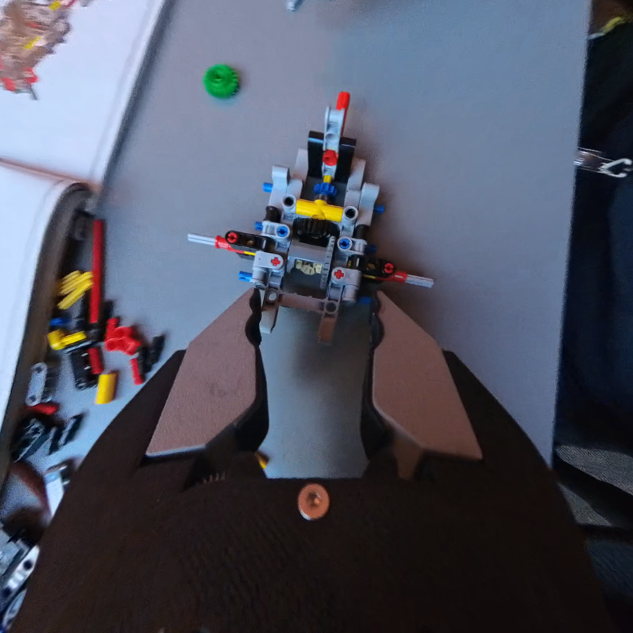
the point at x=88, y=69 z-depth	17.3cm
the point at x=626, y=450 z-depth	26.4cm
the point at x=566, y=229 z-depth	16.0cm
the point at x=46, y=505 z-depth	14.8cm
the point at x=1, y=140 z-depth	16.9cm
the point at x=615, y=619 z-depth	15.0cm
